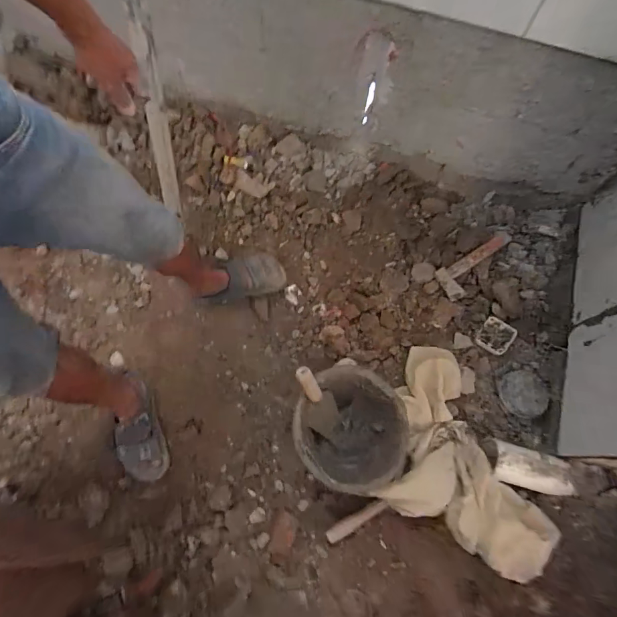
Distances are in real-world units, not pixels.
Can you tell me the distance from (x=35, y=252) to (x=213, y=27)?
0.82 m

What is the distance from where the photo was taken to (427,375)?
3.410ft

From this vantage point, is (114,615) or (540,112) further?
(540,112)

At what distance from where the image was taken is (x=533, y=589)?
2.770ft

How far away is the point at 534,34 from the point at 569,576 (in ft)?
3.76

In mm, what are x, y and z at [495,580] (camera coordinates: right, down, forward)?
(417, 607, 878)

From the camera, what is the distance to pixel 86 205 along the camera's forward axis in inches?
20.28

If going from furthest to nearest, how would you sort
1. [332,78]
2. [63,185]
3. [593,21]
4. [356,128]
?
[356,128], [332,78], [593,21], [63,185]

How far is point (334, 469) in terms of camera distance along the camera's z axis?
3.018ft

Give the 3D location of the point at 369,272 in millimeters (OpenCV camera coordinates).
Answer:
(186, -112, 1208)

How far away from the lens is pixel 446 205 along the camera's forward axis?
1.32 meters

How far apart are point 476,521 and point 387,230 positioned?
0.84 metres

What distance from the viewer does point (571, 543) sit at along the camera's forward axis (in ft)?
2.77

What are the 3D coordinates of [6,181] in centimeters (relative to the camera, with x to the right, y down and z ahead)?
(-32.3, -13.6, 42.1)

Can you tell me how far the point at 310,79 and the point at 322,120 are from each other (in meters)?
0.14

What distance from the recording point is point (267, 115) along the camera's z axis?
129.6 centimetres

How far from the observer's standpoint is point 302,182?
4.533ft

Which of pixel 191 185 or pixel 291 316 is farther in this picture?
pixel 191 185

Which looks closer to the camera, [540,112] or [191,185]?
[540,112]

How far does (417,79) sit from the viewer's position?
1037 mm

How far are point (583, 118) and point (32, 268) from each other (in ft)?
5.07

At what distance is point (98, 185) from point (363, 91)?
87.6 centimetres

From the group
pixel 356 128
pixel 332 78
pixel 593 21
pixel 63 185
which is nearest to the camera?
pixel 63 185
